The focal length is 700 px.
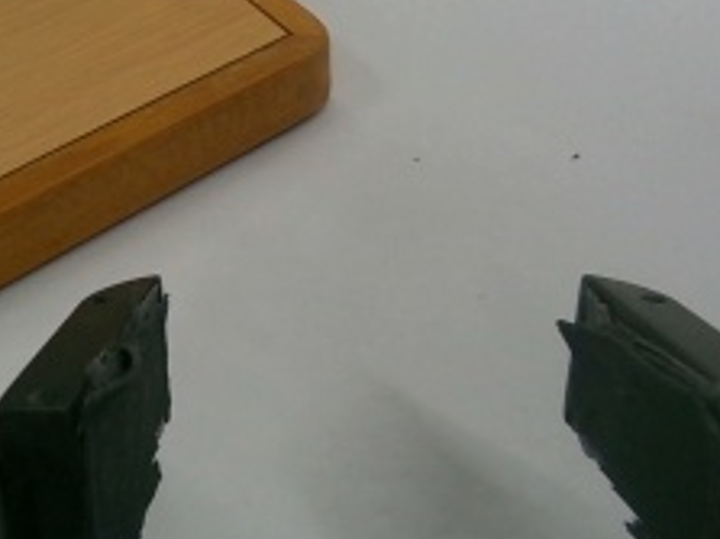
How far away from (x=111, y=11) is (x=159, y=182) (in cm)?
5.0

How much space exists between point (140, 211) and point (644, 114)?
0.422ft

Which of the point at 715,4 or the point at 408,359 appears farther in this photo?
the point at 715,4

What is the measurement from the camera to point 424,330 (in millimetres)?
147

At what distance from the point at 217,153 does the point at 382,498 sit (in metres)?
0.089

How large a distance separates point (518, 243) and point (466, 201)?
0.016 m

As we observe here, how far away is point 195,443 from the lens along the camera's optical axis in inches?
5.19

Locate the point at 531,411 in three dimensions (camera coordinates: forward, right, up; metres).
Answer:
(0.137, 0.033, -0.027)

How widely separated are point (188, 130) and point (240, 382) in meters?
0.059

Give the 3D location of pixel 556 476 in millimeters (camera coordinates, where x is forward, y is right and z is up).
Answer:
(130, 36, -38)

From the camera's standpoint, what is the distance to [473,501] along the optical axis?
0.416 ft

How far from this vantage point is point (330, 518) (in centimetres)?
12.4

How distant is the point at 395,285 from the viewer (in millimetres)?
153

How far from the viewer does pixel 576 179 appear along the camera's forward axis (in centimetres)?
17.2

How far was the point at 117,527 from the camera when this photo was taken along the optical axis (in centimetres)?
7.3

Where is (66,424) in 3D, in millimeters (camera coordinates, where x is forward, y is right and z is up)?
(64, -28, -15)

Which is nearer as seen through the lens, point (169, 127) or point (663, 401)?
point (663, 401)

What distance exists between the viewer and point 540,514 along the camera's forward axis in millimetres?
126

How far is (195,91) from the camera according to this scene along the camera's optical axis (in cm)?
16.0

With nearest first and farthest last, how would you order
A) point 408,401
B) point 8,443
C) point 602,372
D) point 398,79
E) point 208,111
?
point 8,443 < point 602,372 < point 408,401 < point 208,111 < point 398,79

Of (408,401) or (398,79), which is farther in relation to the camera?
(398,79)

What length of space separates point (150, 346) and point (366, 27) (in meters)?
0.145

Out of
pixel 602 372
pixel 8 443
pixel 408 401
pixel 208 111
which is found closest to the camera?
pixel 8 443
